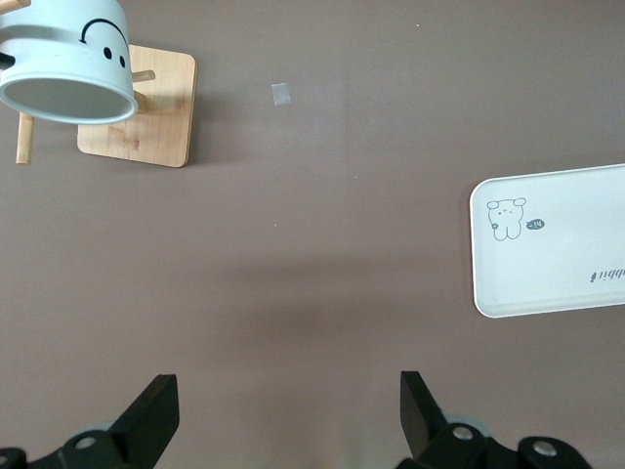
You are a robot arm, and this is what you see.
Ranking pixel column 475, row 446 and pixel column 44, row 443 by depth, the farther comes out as pixel column 44, row 443.
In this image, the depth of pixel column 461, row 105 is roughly 0.55 m.
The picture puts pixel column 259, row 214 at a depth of 0.58 m.
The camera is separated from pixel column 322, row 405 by 0.63 m.
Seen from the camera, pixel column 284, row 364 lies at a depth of 0.61 m.
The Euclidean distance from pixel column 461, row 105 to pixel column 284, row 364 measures 0.48 m.
